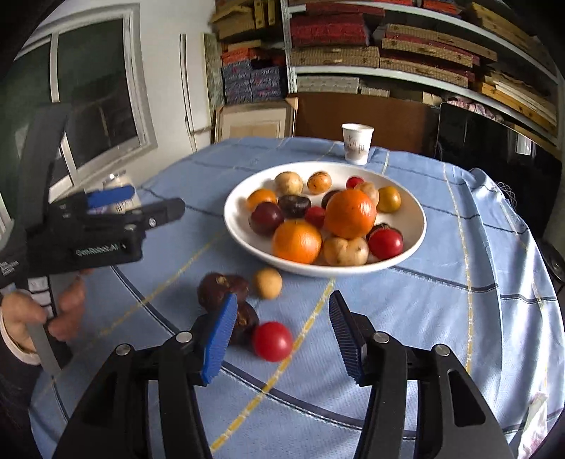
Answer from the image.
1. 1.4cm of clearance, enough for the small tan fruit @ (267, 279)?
No.
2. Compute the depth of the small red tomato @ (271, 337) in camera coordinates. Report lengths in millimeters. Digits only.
145
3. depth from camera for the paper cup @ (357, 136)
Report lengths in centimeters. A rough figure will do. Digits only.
41
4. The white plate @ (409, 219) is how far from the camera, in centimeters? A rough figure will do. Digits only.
25
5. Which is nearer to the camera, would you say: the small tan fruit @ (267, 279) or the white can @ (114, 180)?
small tan fruit
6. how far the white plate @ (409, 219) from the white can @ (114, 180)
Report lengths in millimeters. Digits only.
476
